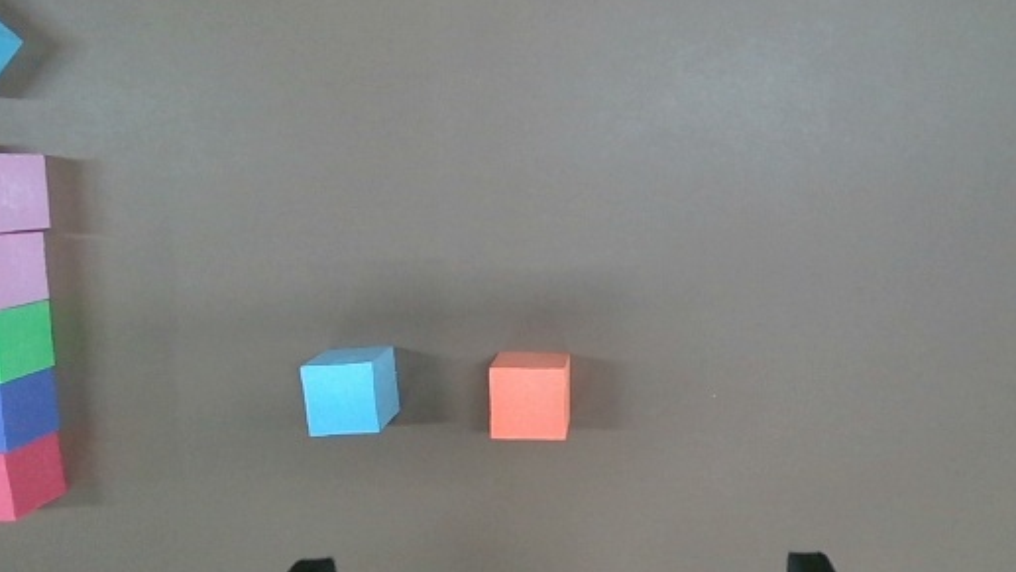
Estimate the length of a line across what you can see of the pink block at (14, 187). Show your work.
True span ≈ 6.3 cm
Edges: (14, 154), (14, 230)
Span in pixels = 230 − 154 = 76 px
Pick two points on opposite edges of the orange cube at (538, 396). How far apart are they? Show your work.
True span ≈ 6.4 cm
Edges: (490, 396), (568, 396)
Span in pixels = 568 − 490 = 78 px
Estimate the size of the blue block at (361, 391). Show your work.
True span ≈ 7.4 cm
Edges: (305, 396), (397, 388)
Span in pixels = √((397 − 305)² + (396 − 388)²) = 92 px
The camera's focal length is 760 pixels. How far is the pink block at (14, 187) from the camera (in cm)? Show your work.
Depth = focal length × true span ÷ span in pixels = 760 × 6.3 ÷ 76 = 63.0 cm
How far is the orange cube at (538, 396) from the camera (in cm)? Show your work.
Depth = focal length × true span ÷ span in pixels = 760 × 6.4 ÷ 78 = 62.4 cm
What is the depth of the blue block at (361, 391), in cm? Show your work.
Depth = focal length × true span ÷ span in pixels = 760 × 7.4 ÷ 92 = 61.1 cm
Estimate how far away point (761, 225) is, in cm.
65.3
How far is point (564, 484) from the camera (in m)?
0.689
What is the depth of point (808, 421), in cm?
67.8
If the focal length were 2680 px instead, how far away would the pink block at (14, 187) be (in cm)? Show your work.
Depth = focal length × true span ÷ span in pixels = 2680 × 6.3 ÷ 76 = 222.2 cm
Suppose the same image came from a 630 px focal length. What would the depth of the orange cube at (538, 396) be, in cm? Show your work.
Depth = focal length × true span ÷ span in pixels = 630 × 6.4 ÷ 78 = 51.7 cm
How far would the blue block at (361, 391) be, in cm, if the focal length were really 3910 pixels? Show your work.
Depth = focal length × true span ÷ span in pixels = 3910 × 7.4 ÷ 92 = 314.5 cm
